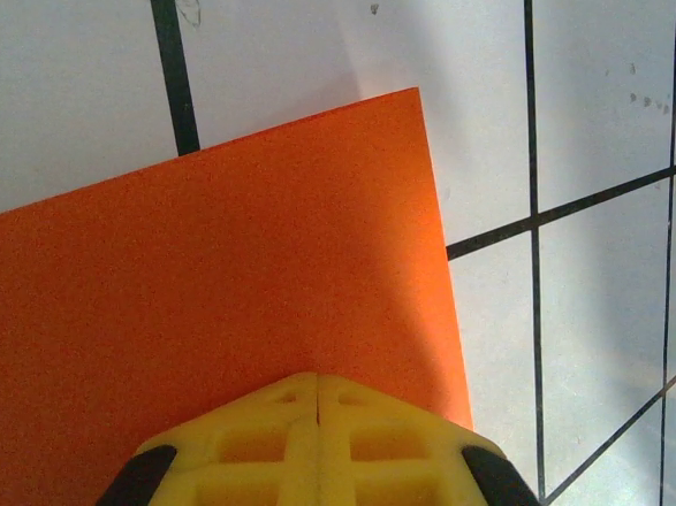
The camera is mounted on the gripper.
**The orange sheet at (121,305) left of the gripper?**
Yes.

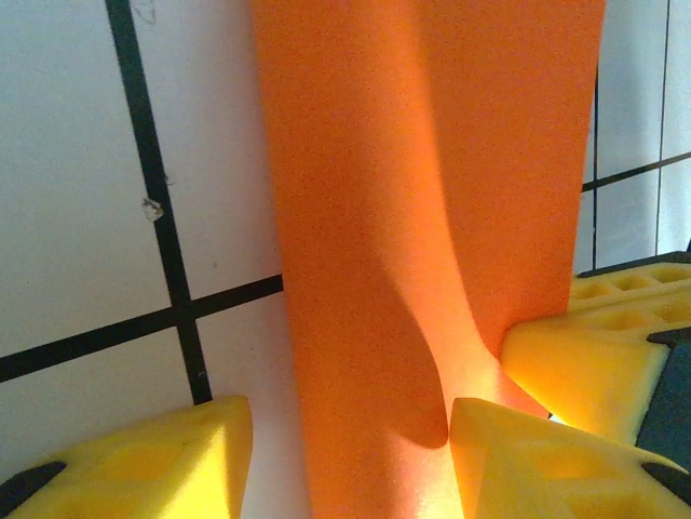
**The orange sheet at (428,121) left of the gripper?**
No.

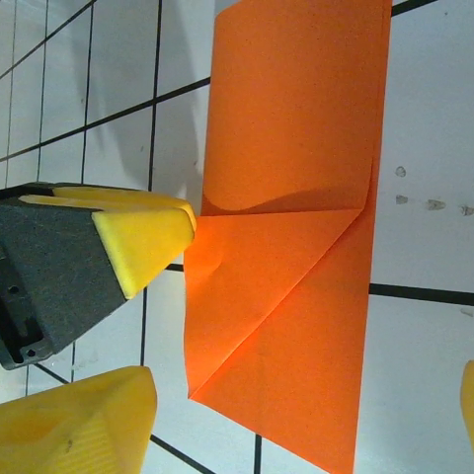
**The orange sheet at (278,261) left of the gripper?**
Yes.

